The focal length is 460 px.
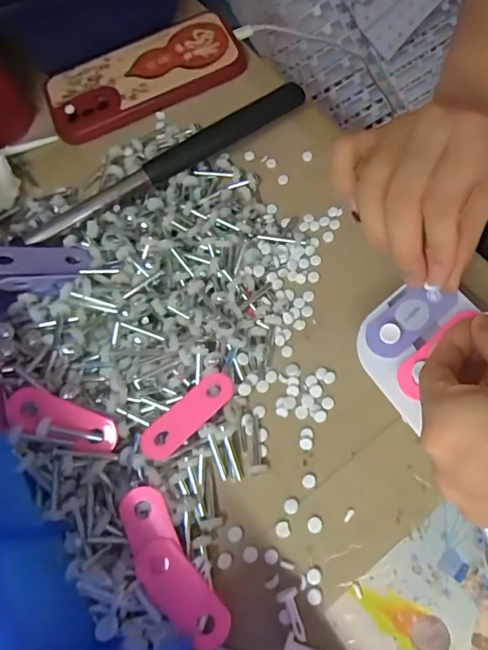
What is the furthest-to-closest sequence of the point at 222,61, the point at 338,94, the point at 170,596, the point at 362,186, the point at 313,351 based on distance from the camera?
the point at 338,94, the point at 222,61, the point at 313,351, the point at 170,596, the point at 362,186

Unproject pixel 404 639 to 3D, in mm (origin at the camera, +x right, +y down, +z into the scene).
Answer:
(81, 155, 214)

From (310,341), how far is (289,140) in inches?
6.38

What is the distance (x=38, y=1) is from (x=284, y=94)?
0.191m

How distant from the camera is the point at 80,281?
11.59 inches

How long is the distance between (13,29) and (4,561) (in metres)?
0.363

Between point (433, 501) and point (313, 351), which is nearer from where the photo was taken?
point (433, 501)

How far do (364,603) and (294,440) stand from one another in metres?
0.089

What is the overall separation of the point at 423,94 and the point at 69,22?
722 millimetres

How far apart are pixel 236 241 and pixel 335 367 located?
10.7 centimetres

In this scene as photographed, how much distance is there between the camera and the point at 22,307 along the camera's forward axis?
0.312 m

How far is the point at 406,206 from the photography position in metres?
0.197

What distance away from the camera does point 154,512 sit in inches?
10.05

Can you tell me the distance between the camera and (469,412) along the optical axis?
14.2 centimetres

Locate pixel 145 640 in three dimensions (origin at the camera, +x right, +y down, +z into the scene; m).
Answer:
(-0.043, 0.153, 0.237)

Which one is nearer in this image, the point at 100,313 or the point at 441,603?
the point at 441,603

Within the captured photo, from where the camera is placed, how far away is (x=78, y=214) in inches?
13.13

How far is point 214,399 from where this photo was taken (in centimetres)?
27.5

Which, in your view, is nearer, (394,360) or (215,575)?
(394,360)

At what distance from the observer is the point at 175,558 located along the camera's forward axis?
0.248m

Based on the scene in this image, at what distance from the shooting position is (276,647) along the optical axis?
23.4 centimetres

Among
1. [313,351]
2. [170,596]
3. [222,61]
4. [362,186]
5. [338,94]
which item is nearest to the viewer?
[362,186]

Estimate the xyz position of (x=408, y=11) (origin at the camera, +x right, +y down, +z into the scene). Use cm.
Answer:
(32.1, -60.1, 82.0)
